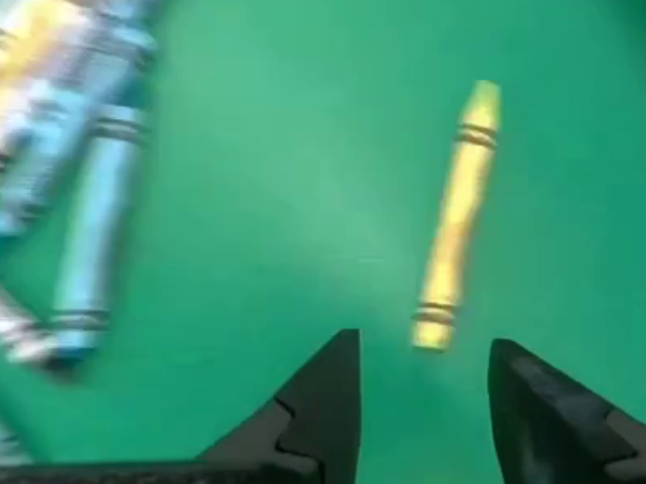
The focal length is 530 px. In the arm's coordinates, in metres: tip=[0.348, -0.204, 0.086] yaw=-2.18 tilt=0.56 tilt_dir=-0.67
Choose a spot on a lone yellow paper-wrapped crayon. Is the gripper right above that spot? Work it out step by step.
Lone yellow paper-wrapped crayon: pixel (452, 215)
Spot straight below the gripper: (406, 367)
Gap right in the image: about 0.013 m
Gap up in the image: about 0.046 m
Image right, in the arm's axes = (cos(yaw), sin(yaw)) = (cos(-2.18), sin(-2.18)) = (-0.572, -0.820)
Image up, in the arm's axes = (-sin(yaw), cos(yaw)) = (0.820, -0.572)
Move = gap right * image right + gap up * image up = 0.013 * (-0.572, -0.820) + 0.046 * (0.820, -0.572) = (0.030, -0.037) m
Goal = tip + move = (0.348, -0.204) + (0.030, -0.037) = (0.378, -0.241) m
Distance to move = sqrt(0.030^2 + (-0.037)^2) = 0.048 m
Lined up (within 0.02 m)? 0.048 >= 0.02, so no
